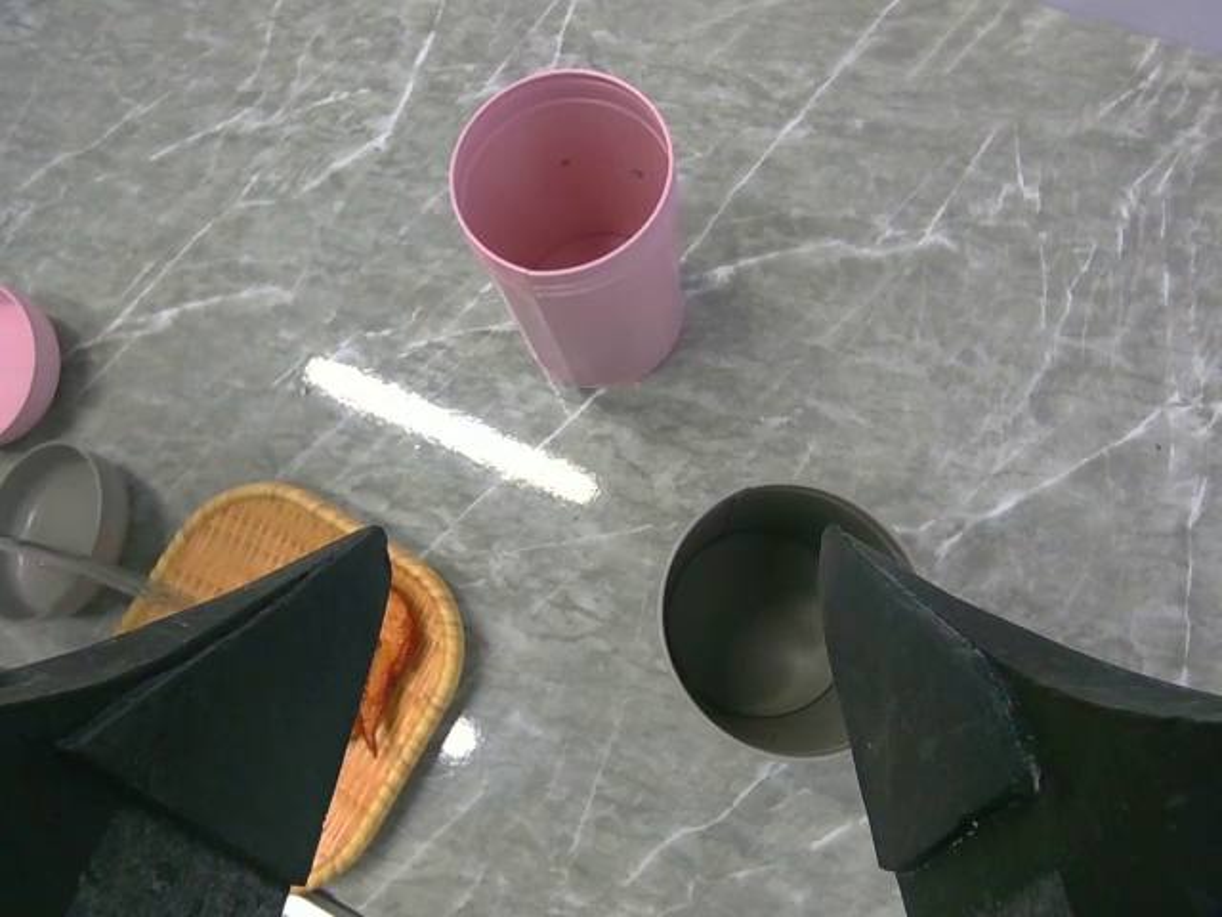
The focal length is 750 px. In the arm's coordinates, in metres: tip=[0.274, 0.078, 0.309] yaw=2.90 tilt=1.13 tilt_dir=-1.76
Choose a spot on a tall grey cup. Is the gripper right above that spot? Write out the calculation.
Tall grey cup: at (766, 631)
Going straight down, the gripper lands at: (671, 613)
Offset right in the picture ≈ 0.053 m
Offset up in the picture ≈ -0.011 m
Picture right, in the arm's axes = (cos(yaw), sin(yaw)) = (cos(2.90), sin(2.90)) = (-0.971, 0.239)
Picture up, in the arm's axes = (-sin(yaw), cos(yaw)) = (-0.239, -0.971)
Move = offset right · picture right + offset up · picture up = 0.053 · (-0.971, 0.239) + (-0.011) · (-0.239, -0.971) = (-0.049, 0.023) m
Goal = tip + move = (0.274, 0.078) + (-0.049, 0.023) = (0.225, 0.101) m
Distance to move = √((-0.049)² + 0.023²) = 0.054 m
Lined up (within 0.02 m)? 0.054 ≥ 0.02, so no
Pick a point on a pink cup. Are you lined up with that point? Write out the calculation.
Pink cup: at (573, 211)
Going straight down, the gripper lands at: (671, 613)
Offset right in the picture ≈ -0.055 m
Offset up in the picture ≈ 0.238 m
Picture right, in the arm's axes = (cos(yaw), sin(yaw)) = (cos(2.90), sin(2.90)) = (-0.971, 0.239)
Picture up, in the arm's axes = (-sin(yaw), cos(yaw)) = (-0.239, -0.971)
Move = offset right · picture right + offset up · picture up = -0.055 · (-0.971, 0.239) + 0.238 · (-0.239, -0.971) = (-0.003, -0.244) m
Goal = tip + move = (0.274, 0.078) + (-0.003, -0.244) = (0.271, -0.166) m
Distance to move = √((-0.003)² + (-0.244)²) = 0.244 m
Lined up (within 0.02 m)? 0.244 ≥ 0.02, so no
